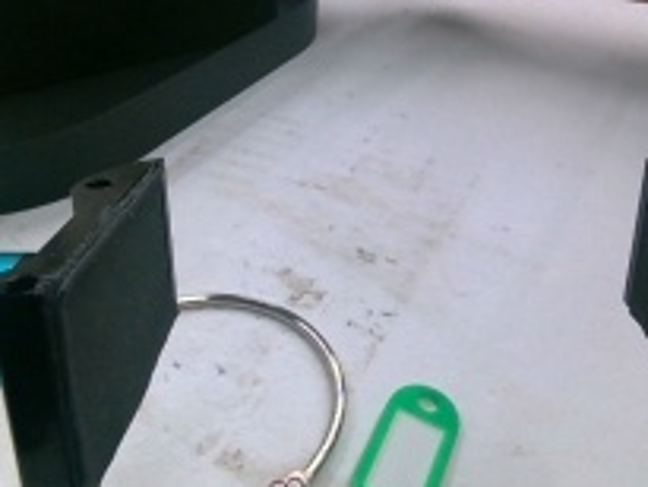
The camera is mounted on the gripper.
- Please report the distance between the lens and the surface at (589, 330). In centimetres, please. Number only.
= 23.7
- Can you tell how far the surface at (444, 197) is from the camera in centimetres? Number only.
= 29.4
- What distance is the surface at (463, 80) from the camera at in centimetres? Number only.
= 37.9
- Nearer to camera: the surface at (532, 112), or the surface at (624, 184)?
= surface at (624, 184)
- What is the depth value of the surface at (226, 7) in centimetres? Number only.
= 40.1
